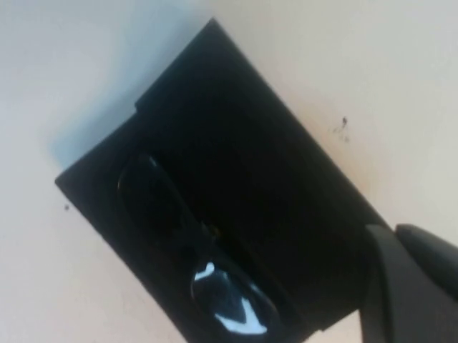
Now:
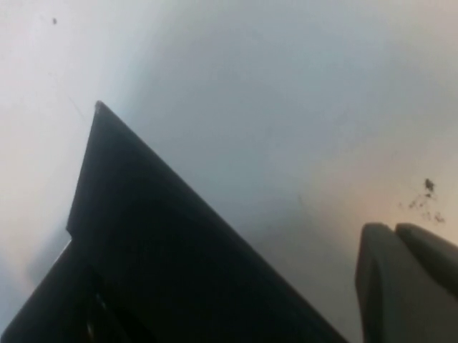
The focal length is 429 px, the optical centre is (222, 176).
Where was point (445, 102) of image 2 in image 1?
[357, 79]
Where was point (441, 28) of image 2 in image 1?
[361, 41]
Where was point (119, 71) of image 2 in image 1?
[159, 19]
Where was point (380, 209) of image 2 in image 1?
[318, 131]
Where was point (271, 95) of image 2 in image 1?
[265, 57]
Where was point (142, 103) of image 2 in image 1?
[174, 44]
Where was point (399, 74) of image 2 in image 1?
[337, 60]
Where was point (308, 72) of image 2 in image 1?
[289, 48]
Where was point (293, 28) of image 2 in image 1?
[282, 22]
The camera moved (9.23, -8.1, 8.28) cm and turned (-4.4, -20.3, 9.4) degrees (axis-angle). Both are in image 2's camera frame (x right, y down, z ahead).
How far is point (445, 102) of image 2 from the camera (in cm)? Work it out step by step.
Match in image 1: (357, 79)
Lens distortion: small
Corrected for the turn = (357, 79) rotated by (4.4, 20.3, -9.4) degrees = (533, -20)
Shift in y = -20 − 102 = -122 px
Pixels from centre = -20 − 176 = -196 px
Depth = (focal length × move down − pixels from centre × move ahead) / shift = (429 × (-8.1) − (-196) × 8.28) / (-122) = (-3474.9 − (-1622.88)) / (-122) = -1852.02 / (-122) = 15.2 cm
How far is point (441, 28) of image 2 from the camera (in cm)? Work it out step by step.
Match in image 1: (361, 41)
Lens distortion: small
Corrected for the turn = (361, 41) rotated by (4.4, 20.3, -9.4) degrees = (532, -69)
Shift in y = -69 − 28 = -97 px
Pixels from centre = -69 − 176 = -245 px
Depth = (focal length × move down − pixels from centre × move ahead) / shift = (429 × (-8.1) − (-245) × 8.28) / (-97) = (-3474.9 − (-2028.6)) / (-97) = -1446.3 / (-97) = 14.9 cm
